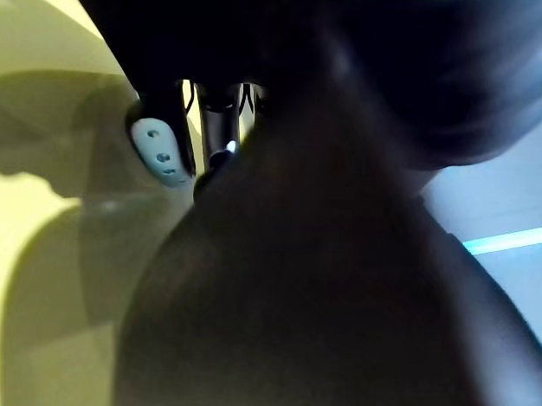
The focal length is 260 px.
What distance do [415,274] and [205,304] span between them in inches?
1.93

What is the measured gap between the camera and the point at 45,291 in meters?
0.083

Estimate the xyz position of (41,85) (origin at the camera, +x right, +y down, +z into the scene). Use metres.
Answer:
(-0.083, -0.042, 0.098)

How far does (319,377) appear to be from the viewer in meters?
0.048

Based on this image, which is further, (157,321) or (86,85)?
(86,85)

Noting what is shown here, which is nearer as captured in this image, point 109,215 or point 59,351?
point 59,351

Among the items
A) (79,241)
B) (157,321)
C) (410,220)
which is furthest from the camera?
(79,241)

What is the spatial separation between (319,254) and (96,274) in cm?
9.1

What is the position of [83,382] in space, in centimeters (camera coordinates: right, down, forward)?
(-5.9, 5.6, 8.3)

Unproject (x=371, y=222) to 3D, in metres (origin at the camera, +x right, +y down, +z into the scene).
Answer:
(0.020, 0.004, 0.053)

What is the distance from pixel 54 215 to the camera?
0.302ft

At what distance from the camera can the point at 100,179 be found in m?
0.106

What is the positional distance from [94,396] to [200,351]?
0.051 metres

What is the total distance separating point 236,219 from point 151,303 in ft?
0.133

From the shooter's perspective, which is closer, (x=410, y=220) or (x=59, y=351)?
(x=410, y=220)

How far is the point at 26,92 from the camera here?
85 millimetres

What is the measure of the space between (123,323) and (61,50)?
0.302 ft

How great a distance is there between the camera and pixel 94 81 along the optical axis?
10.6cm

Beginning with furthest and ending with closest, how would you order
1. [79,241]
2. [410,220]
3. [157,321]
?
[79,241] > [157,321] > [410,220]

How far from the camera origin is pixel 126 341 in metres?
0.087

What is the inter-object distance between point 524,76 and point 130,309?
138mm

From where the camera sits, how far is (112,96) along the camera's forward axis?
108 millimetres

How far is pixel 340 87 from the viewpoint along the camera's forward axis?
62mm
